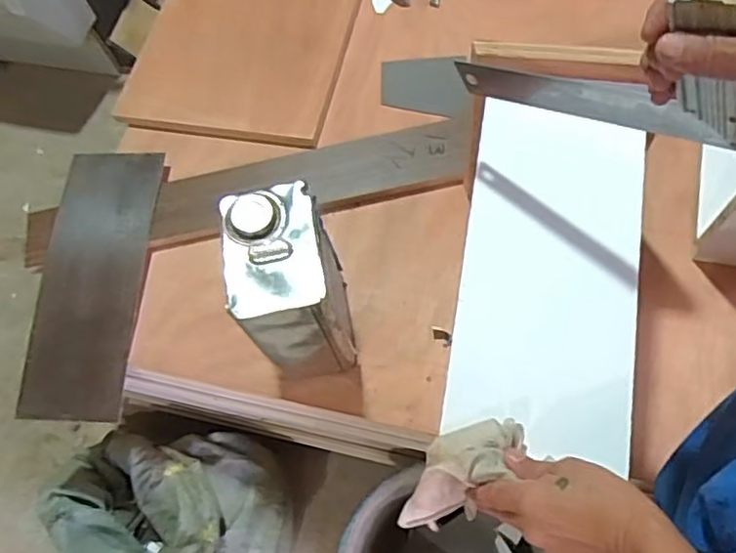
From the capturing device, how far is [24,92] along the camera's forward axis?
1.613m

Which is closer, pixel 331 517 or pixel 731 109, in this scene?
pixel 731 109

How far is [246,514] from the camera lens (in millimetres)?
1028

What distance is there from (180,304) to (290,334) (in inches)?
10.47

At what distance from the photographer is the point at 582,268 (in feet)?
1.953

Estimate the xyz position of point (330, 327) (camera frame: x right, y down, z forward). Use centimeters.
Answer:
(-4.2, 5.7, 71.6)

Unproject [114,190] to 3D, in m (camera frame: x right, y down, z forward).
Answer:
(-0.397, -0.135, 1.004)

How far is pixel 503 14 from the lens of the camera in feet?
3.677

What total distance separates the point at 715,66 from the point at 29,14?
4.852 ft

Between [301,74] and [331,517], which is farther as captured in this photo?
[331,517]

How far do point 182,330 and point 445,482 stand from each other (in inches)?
19.18

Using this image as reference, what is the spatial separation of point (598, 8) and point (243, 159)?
66.0 centimetres

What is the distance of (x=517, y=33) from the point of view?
3.585 feet

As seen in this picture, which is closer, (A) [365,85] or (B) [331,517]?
(A) [365,85]

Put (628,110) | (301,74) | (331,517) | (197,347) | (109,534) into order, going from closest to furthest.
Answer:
(628,110) → (197,347) → (109,534) → (301,74) → (331,517)

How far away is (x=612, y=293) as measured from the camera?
0.584m

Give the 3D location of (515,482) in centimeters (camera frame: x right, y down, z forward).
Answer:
(11.6, 16.2, 50.4)

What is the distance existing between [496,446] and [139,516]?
2.391 feet

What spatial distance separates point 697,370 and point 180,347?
0.676m

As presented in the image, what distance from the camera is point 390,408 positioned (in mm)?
839

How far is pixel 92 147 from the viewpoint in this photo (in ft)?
5.547

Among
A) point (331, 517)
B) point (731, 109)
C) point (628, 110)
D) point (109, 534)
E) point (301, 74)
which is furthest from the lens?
point (331, 517)

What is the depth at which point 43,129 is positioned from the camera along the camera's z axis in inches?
64.19
